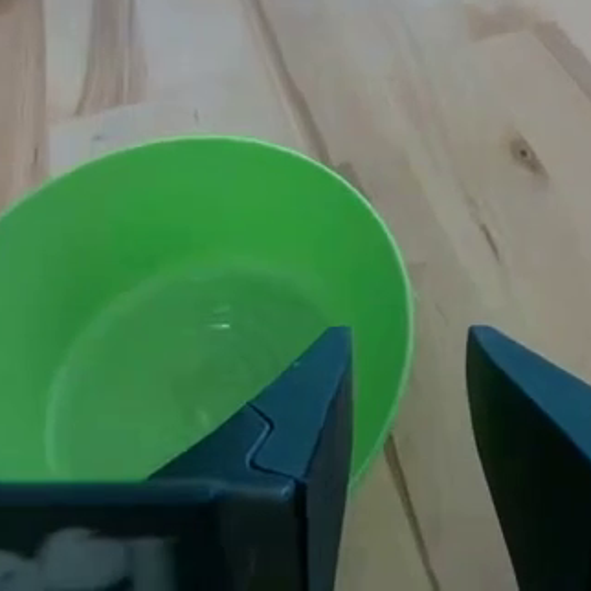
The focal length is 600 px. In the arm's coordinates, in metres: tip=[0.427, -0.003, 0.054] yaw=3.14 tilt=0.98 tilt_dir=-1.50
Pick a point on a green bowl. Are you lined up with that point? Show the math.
Green bowl: at (131, 303)
Where the gripper would land if it went straight down: (431, 462)
Error right in the image ≈ -0.090 m
Error up in the image ≈ 0.048 m
Image right, in the arm's axes = (cos(yaw), sin(yaw)) = (cos(3.14), sin(3.14)) = (-1.000, 0.002)
Image up, in the arm's axes = (-sin(yaw), cos(yaw)) = (-0.002, -1.000)
Move = error right × image right + error up × image up = -0.090 × (-1.000, 0.002) + 0.048 × (-0.002, -1.000) = (0.090, -0.048) m
Goal = tip + move = (0.427, -0.003) + (0.090, -0.048) = (0.517, -0.051) m
Distance to move = √(0.090² + (-0.048)²) = 0.102 m
Lined up (within 0.02 m)? 0.102 ≥ 0.02, so no
